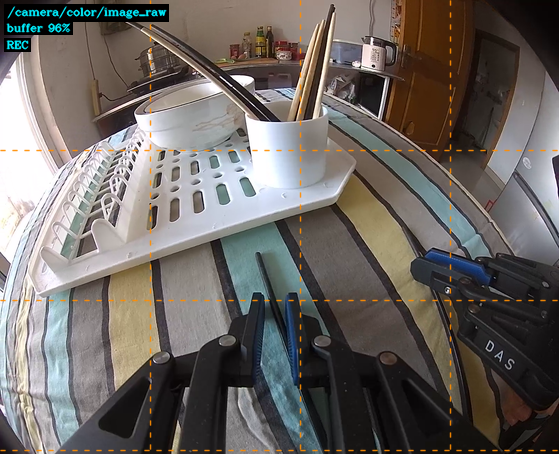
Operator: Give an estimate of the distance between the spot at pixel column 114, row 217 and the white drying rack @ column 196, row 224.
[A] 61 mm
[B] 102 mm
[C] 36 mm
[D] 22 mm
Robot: B
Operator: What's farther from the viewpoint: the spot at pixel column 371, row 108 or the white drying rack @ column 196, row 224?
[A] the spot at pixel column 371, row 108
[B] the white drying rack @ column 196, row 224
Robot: A
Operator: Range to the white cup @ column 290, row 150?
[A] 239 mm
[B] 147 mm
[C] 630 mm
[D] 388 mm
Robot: B
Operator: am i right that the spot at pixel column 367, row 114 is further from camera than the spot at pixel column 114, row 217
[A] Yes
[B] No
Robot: A
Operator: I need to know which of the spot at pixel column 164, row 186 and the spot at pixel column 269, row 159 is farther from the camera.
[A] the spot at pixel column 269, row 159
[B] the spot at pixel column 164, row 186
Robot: B
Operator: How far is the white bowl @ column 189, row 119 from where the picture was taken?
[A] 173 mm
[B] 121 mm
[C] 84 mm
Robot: A
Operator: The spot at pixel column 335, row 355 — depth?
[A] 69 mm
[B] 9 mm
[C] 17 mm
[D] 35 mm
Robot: A
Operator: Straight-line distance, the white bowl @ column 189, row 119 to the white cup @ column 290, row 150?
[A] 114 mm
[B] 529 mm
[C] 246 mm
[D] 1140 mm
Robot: A
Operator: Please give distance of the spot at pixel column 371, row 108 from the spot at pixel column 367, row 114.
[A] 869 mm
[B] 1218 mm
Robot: B
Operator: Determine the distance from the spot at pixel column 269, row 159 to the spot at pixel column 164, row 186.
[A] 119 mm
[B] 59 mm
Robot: A
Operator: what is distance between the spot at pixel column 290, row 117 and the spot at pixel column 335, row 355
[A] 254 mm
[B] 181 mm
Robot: B
